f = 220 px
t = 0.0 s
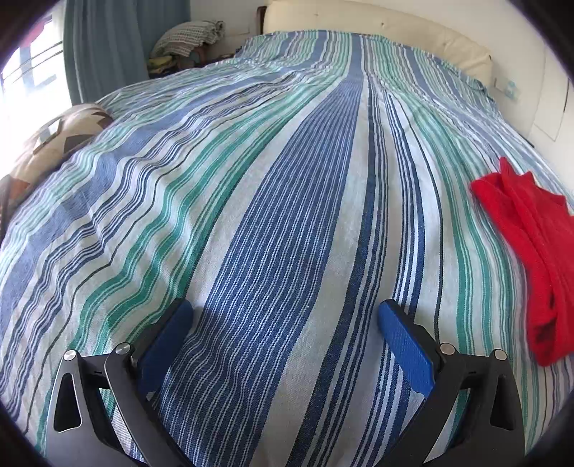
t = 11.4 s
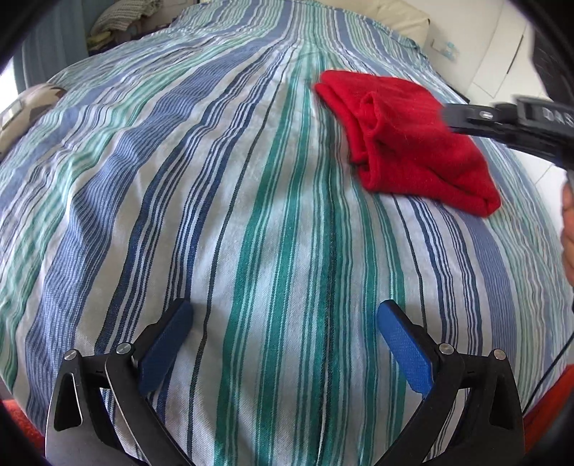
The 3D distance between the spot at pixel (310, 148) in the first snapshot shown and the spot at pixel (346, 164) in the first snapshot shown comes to 3.3 centimeters.
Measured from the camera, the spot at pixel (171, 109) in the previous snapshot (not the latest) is 25.7 centimeters away.
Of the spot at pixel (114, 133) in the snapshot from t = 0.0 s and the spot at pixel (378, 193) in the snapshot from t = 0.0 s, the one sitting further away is the spot at pixel (114, 133) in the snapshot from t = 0.0 s.
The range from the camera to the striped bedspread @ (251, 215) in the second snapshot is 11.9 centimeters.
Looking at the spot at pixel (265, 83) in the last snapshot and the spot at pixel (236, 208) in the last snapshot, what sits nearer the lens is the spot at pixel (236, 208) in the last snapshot.
